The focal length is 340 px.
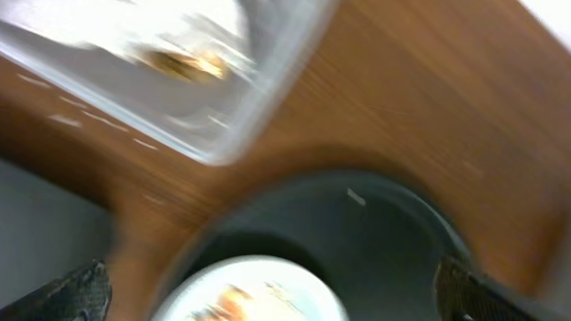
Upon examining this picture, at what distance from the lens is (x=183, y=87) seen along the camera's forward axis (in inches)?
11.66

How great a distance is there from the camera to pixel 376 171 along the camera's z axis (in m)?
0.357

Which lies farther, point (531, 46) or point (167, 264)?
point (531, 46)

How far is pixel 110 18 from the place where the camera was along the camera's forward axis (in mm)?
235

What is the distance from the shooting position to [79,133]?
0.905 ft

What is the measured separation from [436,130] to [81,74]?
0.359 m

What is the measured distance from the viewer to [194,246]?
0.989 feet

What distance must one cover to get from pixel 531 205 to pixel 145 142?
1.486ft

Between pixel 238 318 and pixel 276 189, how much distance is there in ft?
0.399

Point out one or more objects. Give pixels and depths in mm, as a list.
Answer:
- brown-and-gold wrapper scrap [186, 66]: 270 mm

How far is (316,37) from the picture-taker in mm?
337

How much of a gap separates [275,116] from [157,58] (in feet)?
0.386

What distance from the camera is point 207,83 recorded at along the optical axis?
30.1 cm

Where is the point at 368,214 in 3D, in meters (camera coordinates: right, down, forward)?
(0.086, 0.056, 0.351)

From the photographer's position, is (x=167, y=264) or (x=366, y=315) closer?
(x=167, y=264)

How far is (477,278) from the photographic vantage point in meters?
0.080

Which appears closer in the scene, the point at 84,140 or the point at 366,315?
the point at 84,140

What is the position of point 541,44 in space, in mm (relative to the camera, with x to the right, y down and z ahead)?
(319, -145, 422)
